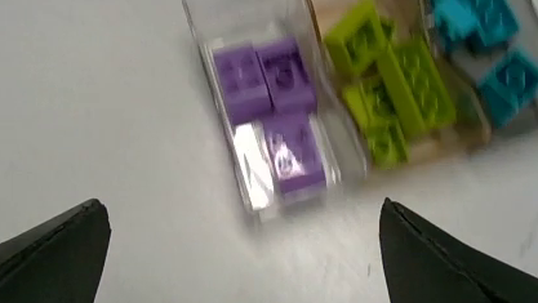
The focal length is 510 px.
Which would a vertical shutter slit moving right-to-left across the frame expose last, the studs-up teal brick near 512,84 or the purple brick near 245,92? The purple brick
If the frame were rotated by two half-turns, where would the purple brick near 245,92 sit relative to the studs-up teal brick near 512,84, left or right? Left
